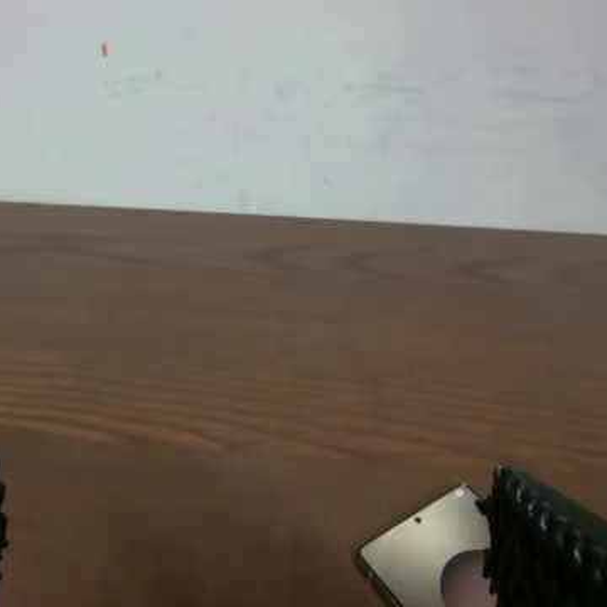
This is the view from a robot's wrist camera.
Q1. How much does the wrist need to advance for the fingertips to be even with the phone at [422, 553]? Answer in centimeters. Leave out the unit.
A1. 11.0

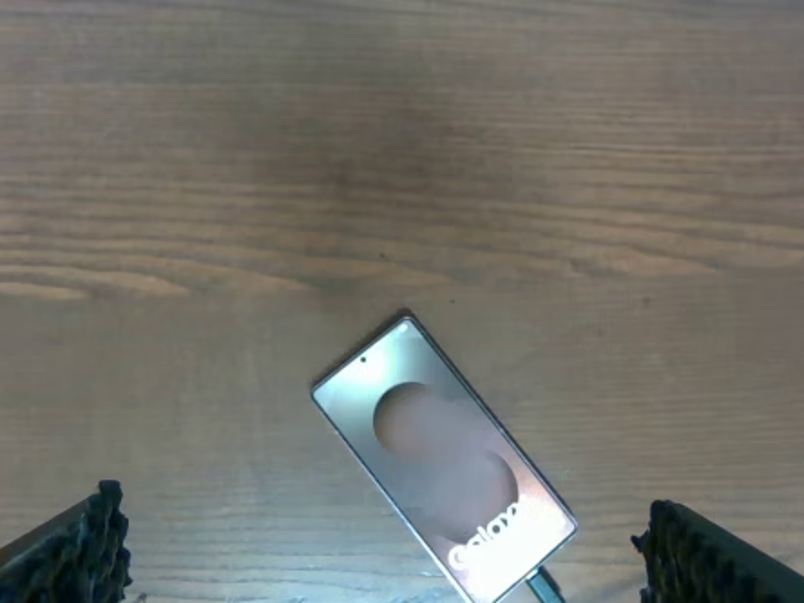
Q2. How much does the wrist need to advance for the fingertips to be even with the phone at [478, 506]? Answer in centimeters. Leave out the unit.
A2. 19.3

